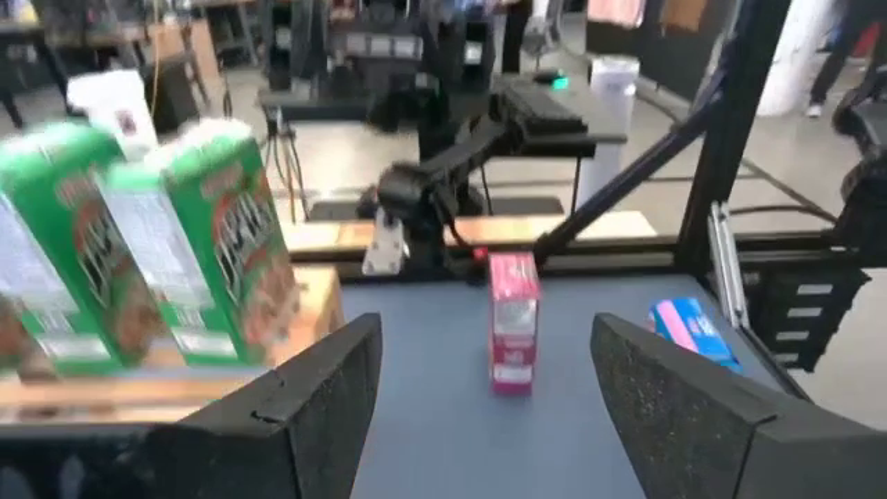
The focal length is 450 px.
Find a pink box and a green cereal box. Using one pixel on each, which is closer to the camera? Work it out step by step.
Pink box: pixel (516, 290), depth: about 38.6 cm
Green cereal box: pixel (189, 200), depth: about 20.2 cm
Comparison: 20.2 < 38.6
Closer: green cereal box
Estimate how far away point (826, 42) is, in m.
3.46
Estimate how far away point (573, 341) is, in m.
0.50
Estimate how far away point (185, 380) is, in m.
0.25
